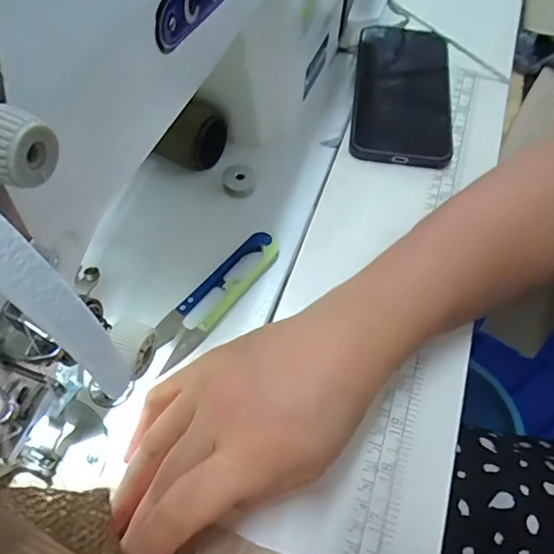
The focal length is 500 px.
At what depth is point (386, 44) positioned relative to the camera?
45.6 centimetres

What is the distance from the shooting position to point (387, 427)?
276 millimetres

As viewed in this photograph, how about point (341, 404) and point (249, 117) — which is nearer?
point (341, 404)

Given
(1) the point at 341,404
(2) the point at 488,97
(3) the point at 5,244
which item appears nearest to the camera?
(3) the point at 5,244

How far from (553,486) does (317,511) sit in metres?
0.26

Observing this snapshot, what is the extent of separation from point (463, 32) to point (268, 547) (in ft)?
2.42

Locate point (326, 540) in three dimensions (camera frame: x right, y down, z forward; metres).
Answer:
(0.025, 0.131, 0.247)

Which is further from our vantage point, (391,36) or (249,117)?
(391,36)

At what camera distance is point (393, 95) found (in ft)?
1.36

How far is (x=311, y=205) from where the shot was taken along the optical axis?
36.2 cm

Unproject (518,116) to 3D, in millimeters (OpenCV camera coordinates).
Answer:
(217, -144, 446)

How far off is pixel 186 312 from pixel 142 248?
5.9 centimetres

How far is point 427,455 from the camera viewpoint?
26.9 cm

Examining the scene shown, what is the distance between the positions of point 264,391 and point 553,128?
37.5 centimetres

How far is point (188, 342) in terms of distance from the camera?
0.980 ft

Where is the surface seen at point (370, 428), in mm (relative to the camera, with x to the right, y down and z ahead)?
(52, 84, 276)

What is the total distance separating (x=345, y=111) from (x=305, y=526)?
0.31 meters

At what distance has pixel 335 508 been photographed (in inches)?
10.04

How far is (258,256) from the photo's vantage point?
32.9 cm

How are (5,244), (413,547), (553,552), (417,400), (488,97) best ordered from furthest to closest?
(488,97) > (553,552) > (417,400) > (413,547) > (5,244)

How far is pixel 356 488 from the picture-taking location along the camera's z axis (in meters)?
0.26

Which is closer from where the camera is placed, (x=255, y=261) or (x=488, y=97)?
(x=255, y=261)

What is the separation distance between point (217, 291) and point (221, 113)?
13.5cm
